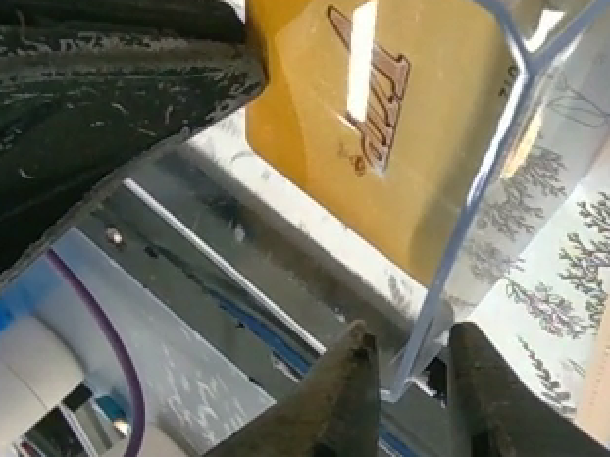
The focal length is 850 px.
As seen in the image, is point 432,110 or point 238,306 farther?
point 238,306

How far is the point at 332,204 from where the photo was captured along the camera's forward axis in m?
0.160

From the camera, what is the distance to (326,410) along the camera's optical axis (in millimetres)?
101

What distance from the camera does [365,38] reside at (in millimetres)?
119

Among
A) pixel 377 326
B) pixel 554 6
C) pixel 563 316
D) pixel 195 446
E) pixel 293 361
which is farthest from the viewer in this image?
pixel 195 446

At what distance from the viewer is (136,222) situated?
0.386 metres

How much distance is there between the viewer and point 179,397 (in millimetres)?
562

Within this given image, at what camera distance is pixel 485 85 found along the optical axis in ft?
0.350

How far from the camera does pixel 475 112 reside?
0.112m

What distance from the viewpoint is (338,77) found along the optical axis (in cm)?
13.1

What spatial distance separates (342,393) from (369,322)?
186mm

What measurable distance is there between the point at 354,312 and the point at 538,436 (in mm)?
208

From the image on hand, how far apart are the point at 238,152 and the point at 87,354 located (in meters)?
0.465

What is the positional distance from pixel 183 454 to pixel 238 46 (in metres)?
0.562

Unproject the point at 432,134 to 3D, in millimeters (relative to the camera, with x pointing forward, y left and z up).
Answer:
(122, -19, 14)

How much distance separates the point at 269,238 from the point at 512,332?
0.352 ft

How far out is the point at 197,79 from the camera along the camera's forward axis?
0.136 meters

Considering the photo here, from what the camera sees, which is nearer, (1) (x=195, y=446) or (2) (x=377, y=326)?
(2) (x=377, y=326)

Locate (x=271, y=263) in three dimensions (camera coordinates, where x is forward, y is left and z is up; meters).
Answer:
(0.318, 0.011, -0.013)

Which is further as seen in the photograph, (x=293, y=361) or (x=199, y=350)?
(x=199, y=350)

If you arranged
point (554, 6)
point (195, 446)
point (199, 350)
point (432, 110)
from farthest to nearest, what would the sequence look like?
point (195, 446) → point (199, 350) → point (432, 110) → point (554, 6)

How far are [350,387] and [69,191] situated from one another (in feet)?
0.210

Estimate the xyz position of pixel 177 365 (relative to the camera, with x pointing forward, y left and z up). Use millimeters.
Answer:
(511, 73, -80)
